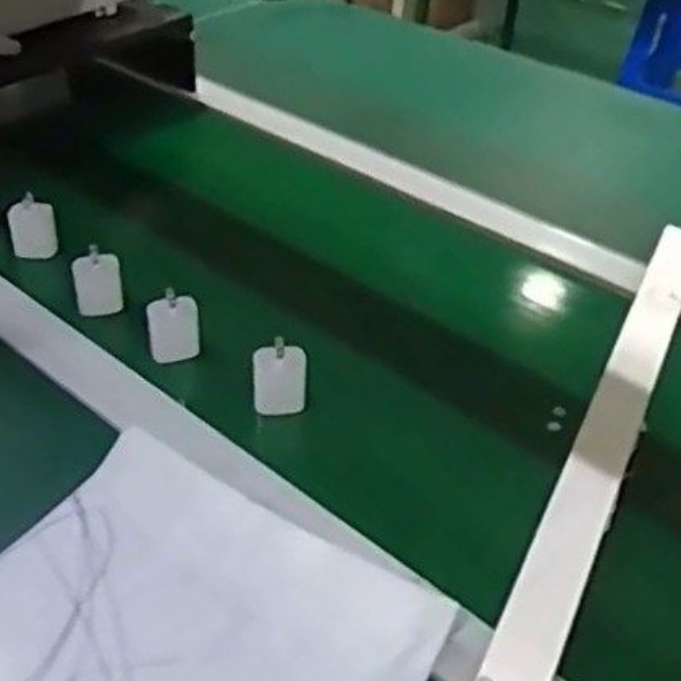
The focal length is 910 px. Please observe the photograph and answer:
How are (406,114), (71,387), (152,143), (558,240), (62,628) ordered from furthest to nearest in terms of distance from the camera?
(406,114), (152,143), (558,240), (71,387), (62,628)

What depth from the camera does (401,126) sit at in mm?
1259

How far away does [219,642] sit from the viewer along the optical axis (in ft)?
1.878

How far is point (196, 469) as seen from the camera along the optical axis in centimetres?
63.9

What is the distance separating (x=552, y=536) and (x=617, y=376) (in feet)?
0.594

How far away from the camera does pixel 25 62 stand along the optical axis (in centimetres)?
99.4

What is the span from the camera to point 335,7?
1.362 meters

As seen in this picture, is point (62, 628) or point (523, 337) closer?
point (62, 628)

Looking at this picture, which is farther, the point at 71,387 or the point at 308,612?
the point at 71,387

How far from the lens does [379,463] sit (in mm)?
743

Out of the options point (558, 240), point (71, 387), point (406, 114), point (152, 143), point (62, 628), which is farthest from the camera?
point (406, 114)

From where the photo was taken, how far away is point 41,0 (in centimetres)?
100.6

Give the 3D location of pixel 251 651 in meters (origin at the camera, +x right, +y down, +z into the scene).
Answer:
(-0.055, 0.188, 0.566)

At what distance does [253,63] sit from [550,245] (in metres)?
0.587

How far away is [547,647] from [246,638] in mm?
180

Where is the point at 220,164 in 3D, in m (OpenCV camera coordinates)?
(-0.151, -0.222, 1.136)

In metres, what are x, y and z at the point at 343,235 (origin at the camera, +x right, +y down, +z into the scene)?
(0.004, -0.137, 1.179)

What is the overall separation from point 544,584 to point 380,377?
23.4cm

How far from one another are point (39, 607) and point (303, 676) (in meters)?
0.169

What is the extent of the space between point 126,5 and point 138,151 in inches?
7.15

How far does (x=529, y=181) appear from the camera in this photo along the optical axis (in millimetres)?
1212

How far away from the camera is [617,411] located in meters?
0.714

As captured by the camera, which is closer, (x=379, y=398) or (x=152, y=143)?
(x=379, y=398)
